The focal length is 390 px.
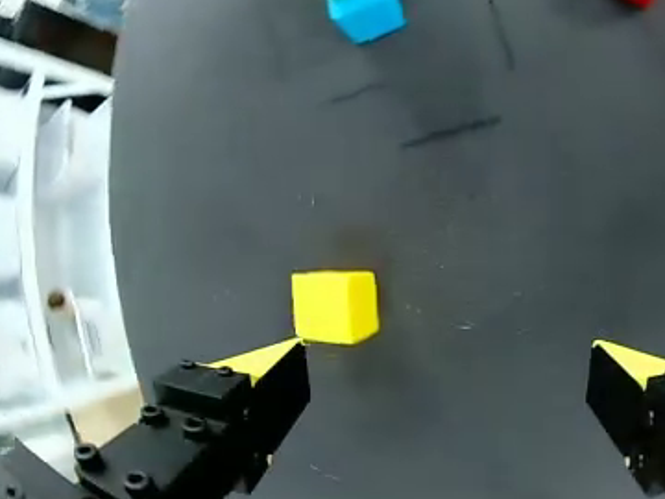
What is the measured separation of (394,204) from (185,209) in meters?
0.157

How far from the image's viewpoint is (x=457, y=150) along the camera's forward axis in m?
0.172

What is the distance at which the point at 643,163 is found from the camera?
12.9 cm

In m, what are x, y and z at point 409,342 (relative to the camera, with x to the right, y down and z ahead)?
(0.037, 0.047, 0.189)

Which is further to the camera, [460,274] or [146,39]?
[146,39]

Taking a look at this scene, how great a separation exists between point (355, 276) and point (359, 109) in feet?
0.285

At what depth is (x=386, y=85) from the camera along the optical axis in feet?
0.618

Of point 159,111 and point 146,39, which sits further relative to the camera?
point 146,39

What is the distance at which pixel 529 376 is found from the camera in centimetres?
16.1

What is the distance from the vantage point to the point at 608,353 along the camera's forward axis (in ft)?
0.258

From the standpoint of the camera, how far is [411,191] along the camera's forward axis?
18.4cm

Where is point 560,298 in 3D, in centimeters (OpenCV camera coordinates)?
(10.0, 2.5, 15.2)

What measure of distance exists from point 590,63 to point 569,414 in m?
0.173

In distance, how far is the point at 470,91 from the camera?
16.7cm

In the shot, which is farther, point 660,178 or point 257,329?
point 257,329

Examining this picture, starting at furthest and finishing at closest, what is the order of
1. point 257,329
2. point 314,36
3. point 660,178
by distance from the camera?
point 257,329 > point 314,36 > point 660,178

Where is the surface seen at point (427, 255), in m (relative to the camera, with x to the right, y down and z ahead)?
(0.045, 0.003, 0.182)

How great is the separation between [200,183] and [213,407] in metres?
0.206

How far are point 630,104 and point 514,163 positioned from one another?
0.213 ft

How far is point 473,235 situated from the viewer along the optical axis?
0.170 metres

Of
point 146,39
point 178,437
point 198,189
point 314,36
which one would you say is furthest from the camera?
point 146,39

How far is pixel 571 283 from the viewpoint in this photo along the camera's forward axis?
0.489 feet

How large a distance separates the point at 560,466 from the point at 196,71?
34.5cm
